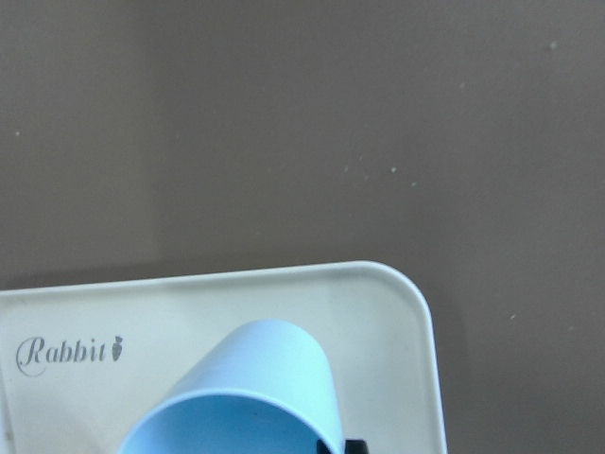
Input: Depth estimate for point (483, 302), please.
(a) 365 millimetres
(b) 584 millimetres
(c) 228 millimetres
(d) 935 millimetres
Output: c
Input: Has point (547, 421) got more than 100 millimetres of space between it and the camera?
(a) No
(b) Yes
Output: b
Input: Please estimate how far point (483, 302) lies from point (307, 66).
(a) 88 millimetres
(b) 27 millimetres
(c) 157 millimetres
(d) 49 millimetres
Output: c
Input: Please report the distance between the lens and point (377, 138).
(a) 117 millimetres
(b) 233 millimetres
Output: b
